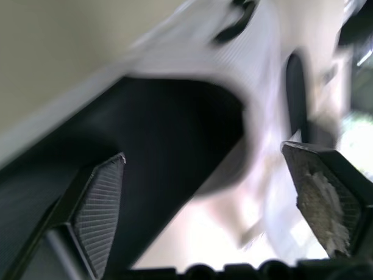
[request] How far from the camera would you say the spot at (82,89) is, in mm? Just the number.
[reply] 105
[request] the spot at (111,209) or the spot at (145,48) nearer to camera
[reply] spot at (111,209)
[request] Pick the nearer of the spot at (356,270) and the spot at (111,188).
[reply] spot at (356,270)
